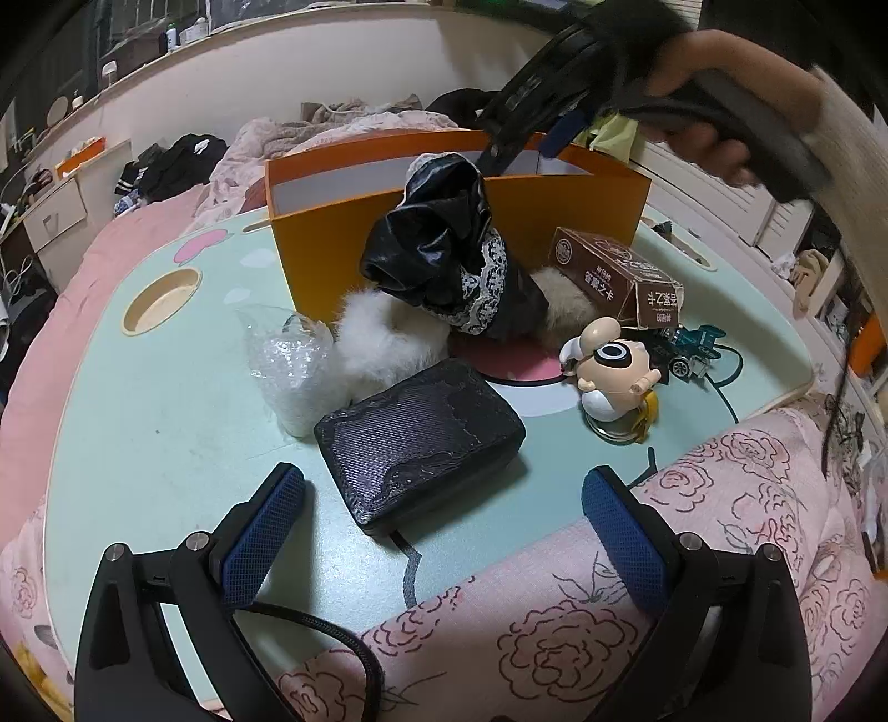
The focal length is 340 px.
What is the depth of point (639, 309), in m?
0.12
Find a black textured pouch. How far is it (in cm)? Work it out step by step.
Pixel: (417, 434)
Opposite edges: (391, 387), (451, 494)
Size in the image = sqrt((451 - 391)**2 + (494 - 387)**2) = 123 px
True size ~ 3.9 cm
Depth = focal length * true size / size in the image = 340 * 3.9 / 123 = 10.8 cm
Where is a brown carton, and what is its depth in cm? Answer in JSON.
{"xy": [616, 275], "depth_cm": 12.2}
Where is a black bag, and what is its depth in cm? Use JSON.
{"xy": [439, 253], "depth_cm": 10.9}
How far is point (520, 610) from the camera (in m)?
0.08
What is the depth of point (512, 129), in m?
0.14
